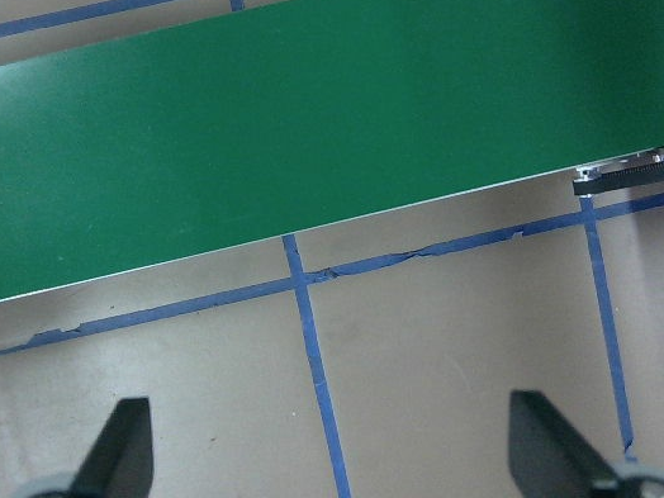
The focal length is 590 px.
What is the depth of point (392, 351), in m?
0.476
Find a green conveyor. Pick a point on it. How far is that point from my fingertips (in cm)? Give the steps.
Where the fingertips would meet: at (325, 406), depth ~ 16.0 cm
Green conveyor: at (261, 123), depth ~ 39.0 cm
Forward = object depth - fingertip depth = 39.0 - 16.0 = 23.0 cm
Right of the fingertips ~ -2.6 cm
Down from the fingertips ~ -10.4 cm
Distance = sqrt(forward**2 + right**2 + down**2) = sqrt(23.0**2 + (-2.6)**2 + (-10.4)**2) = 25.4 cm
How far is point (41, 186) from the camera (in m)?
0.387
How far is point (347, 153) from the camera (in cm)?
39.2
